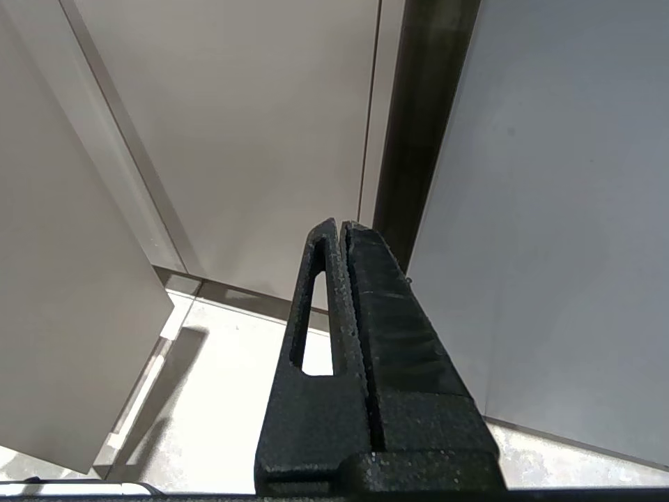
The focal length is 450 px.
Estimate depth: the surface at (78,459).

About 618mm.

is the surface at (44,132) behind the surface at (175,130) depth-wise
Return a boolean.

False

Guess how far the surface at (199,210) is from the lens.

About 638mm.

Of the surface at (603,105) and the surface at (54,190), which is a longer way from the camera?

The surface at (54,190).

The surface at (534,182) is how far from the camera?

About 342mm.

Estimate the true distance between the surface at (603,105) and the surface at (534,182).

About 74mm.

